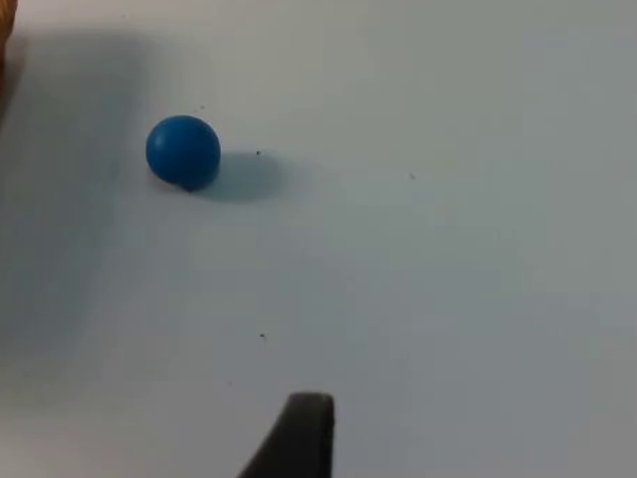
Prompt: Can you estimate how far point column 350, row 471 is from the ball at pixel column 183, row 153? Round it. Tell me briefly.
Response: Roughly 21 centimetres.

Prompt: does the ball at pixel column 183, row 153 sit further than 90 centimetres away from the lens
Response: No

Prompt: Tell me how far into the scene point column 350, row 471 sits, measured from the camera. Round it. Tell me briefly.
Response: Maybe 40 centimetres.

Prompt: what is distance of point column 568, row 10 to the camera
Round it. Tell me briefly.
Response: Looks like 62 centimetres.

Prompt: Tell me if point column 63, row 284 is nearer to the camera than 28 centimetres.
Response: No

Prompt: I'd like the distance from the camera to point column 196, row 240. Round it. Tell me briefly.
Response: 50 centimetres.

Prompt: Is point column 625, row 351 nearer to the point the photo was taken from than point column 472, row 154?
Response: Yes

